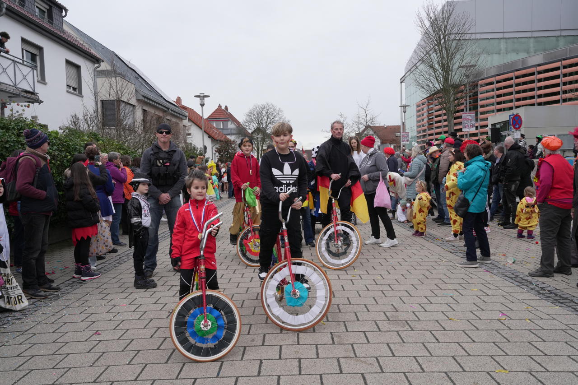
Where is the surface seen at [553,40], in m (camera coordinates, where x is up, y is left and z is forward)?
(13.65, -23.82, 39.59)

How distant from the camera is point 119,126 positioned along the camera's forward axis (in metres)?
15.9

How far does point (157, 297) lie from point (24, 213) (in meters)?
1.92

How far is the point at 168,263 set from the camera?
7.35 metres

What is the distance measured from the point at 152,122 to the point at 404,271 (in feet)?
52.7

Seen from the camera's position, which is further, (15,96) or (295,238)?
(15,96)

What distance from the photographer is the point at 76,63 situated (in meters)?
21.5

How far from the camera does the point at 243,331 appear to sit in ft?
13.6

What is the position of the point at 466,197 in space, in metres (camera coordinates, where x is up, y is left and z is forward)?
(-0.07, -2.61, 6.45)

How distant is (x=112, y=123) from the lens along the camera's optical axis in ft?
58.5

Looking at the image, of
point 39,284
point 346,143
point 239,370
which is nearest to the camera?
point 239,370

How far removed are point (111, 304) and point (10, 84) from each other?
13.1 meters

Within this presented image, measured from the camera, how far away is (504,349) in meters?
3.60

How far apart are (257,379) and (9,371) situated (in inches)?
77.6

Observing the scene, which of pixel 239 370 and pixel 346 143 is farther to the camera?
pixel 346 143

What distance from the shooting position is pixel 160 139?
600 centimetres

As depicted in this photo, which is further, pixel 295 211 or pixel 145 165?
pixel 145 165

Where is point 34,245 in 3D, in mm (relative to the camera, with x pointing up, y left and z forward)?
(-651, 3115, 5379)

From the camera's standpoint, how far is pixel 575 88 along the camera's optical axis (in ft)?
92.7

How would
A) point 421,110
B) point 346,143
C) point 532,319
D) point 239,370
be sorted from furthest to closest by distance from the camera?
point 421,110 → point 346,143 → point 532,319 → point 239,370

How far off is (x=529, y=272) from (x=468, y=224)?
102 cm

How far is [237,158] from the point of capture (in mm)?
7648

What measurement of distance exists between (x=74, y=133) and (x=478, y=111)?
31.7 metres
